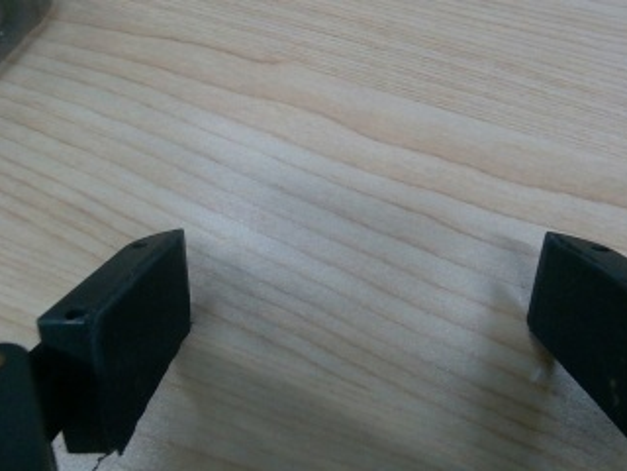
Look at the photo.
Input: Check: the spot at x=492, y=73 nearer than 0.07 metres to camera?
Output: no
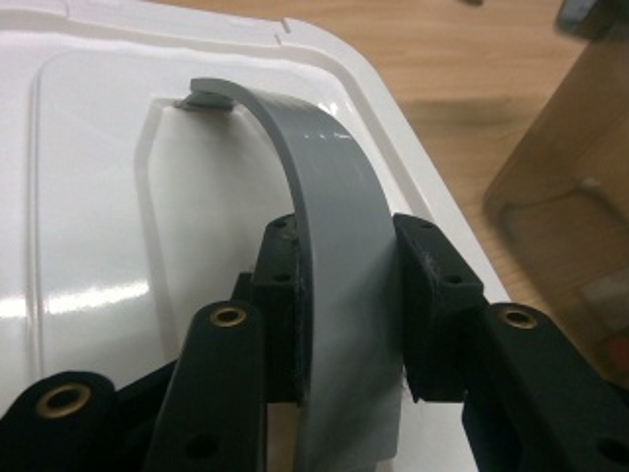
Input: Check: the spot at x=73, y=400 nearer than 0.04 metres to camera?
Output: no
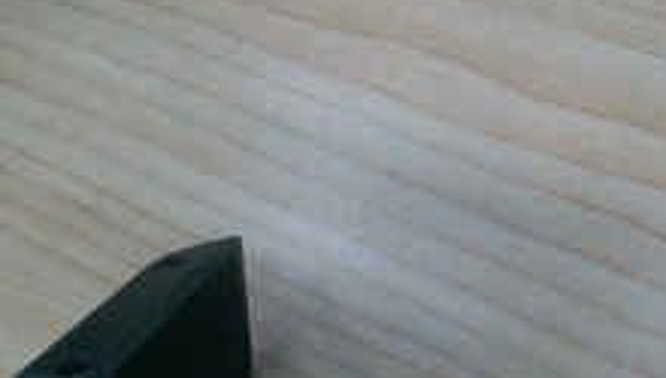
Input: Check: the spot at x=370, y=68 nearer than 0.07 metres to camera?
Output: no
